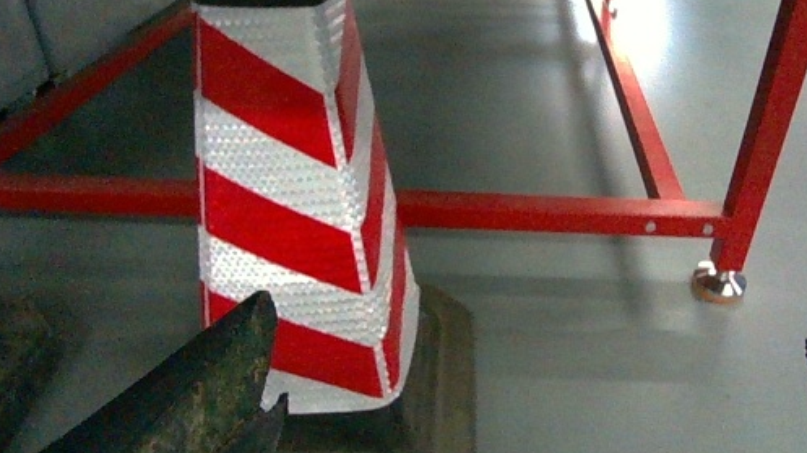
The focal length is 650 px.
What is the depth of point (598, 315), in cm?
90.6
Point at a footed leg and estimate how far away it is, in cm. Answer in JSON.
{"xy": [718, 284], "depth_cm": 92.4}
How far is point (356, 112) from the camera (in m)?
0.57
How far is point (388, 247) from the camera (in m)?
0.66
